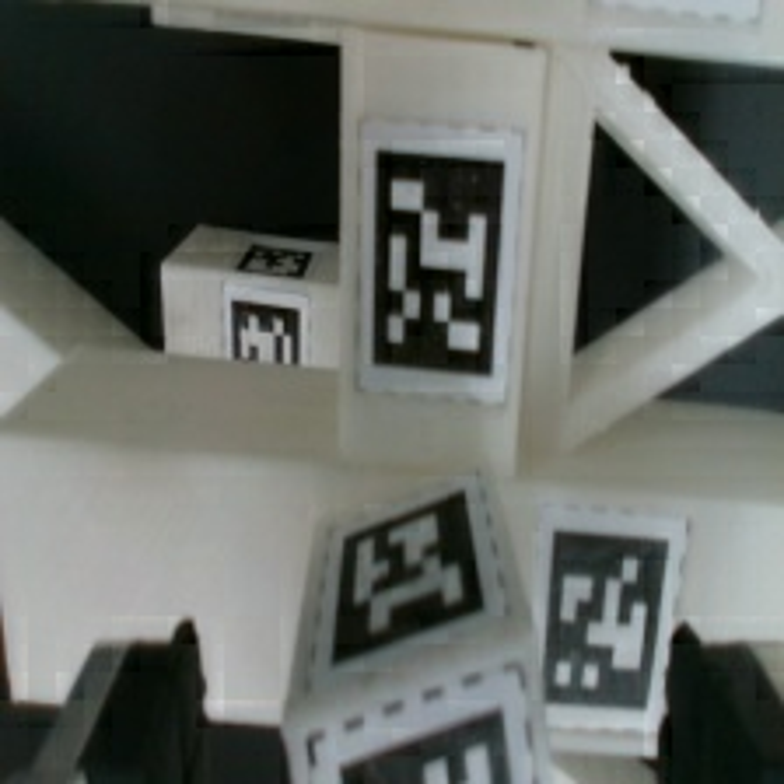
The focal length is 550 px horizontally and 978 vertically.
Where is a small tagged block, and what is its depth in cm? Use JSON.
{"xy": [418, 652], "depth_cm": 6.6}
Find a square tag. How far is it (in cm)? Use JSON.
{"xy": [607, 582], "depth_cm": 9.8}
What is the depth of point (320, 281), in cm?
16.8
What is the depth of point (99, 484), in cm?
9.5
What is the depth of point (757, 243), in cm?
9.5
